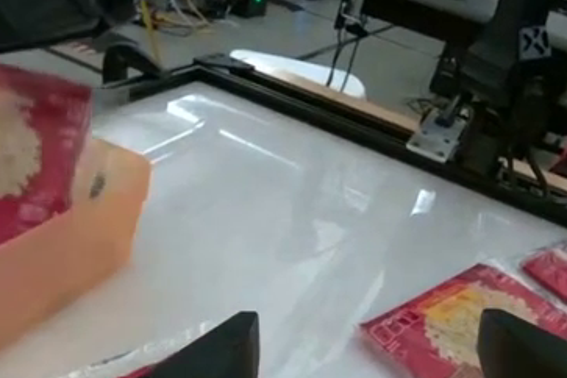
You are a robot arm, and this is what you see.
Give me the range from the camera to the packet @ (422, 333).

0.330 m.

If you want to line up with the packet @ (422, 333), is it a left or a right move?

Right.

